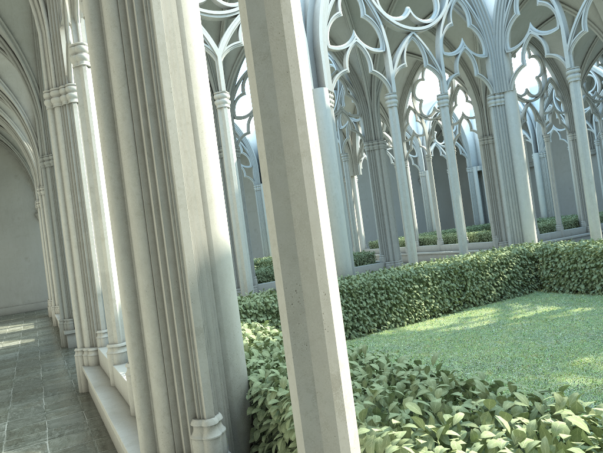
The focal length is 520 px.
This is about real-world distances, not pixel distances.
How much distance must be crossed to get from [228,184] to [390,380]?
18.7 ft

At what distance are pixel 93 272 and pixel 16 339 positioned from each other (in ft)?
27.1

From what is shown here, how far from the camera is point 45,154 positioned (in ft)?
36.3

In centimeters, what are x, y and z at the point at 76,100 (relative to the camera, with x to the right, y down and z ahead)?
(-298, -166, 690)

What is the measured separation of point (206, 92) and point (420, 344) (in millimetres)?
4845

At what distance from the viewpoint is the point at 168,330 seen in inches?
112

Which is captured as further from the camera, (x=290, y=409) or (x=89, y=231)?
(x=89, y=231)

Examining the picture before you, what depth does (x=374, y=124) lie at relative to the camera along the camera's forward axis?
15039 millimetres

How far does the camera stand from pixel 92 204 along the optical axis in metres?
5.64

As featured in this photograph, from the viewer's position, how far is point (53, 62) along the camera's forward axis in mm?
6987

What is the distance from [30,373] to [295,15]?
8.98 meters

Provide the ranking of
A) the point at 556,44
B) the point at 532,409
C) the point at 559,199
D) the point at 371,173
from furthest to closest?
1. the point at 559,199
2. the point at 556,44
3. the point at 371,173
4. the point at 532,409

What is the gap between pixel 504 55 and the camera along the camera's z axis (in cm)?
1080

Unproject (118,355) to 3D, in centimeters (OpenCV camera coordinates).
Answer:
(-195, 137, 556)

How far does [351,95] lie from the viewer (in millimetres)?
14986

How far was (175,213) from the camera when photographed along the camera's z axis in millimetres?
2790

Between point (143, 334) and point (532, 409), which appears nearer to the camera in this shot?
point (532, 409)

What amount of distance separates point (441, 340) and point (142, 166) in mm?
5128

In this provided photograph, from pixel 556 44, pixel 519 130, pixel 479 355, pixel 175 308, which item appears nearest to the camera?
pixel 175 308

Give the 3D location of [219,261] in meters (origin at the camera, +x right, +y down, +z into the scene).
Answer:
(-0.48, 0.20, 3.07)

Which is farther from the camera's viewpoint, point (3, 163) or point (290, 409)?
point (3, 163)

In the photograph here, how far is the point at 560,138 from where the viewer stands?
24242mm

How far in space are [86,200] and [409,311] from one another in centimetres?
500
